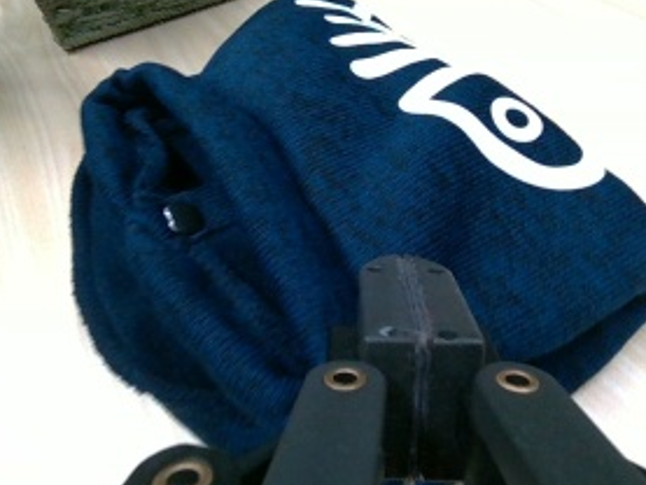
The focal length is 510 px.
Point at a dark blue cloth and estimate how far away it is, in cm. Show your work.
Location: (299, 162)
Edges: (184, 423), (488, 79)
Size in the image = √((488 - 184)² + (423 - 79)²) = 459 px
Physical size ≈ 15.6 cm
Distance = focal length · physical size / size in the image = 510 · 15.6 / 459 = 17.3 cm
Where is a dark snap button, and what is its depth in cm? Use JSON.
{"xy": [187, 220], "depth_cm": 15.7}
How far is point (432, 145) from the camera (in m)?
0.16
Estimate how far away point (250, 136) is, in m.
0.17
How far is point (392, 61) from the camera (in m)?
0.19
